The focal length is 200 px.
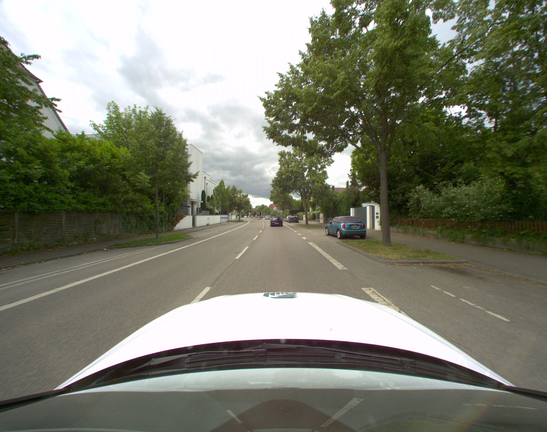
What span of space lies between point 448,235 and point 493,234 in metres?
2.06

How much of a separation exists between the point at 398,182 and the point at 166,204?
20.0m

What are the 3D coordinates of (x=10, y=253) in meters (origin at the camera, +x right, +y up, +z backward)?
(-10.42, -1.49, -7.99)

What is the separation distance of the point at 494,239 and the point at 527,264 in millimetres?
3123

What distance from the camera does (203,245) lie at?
1107cm

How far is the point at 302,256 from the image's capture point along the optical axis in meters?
7.63

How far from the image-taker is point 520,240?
285 inches

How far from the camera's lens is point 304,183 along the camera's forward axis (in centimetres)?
2641

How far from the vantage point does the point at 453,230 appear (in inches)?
395

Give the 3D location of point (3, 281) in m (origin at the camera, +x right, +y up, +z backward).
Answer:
(-7.05, -1.71, -5.26)

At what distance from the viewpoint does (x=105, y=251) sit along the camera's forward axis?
971cm

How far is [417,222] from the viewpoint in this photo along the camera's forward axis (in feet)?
41.5

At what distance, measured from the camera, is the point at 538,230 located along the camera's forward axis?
22.4ft

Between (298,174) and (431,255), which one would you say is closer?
(431,255)

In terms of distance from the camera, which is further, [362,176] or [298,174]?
[298,174]

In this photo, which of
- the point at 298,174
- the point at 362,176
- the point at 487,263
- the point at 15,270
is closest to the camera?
the point at 487,263

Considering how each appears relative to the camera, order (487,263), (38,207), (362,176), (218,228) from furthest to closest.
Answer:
(218,228) > (362,176) > (38,207) > (487,263)

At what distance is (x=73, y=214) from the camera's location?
10582 mm

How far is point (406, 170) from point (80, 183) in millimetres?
20155

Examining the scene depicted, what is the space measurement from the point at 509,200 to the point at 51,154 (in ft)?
61.2

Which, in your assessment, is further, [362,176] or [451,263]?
[362,176]

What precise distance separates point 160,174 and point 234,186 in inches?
1711

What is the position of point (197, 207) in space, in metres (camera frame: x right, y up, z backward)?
(-14.02, 1.27, -35.72)
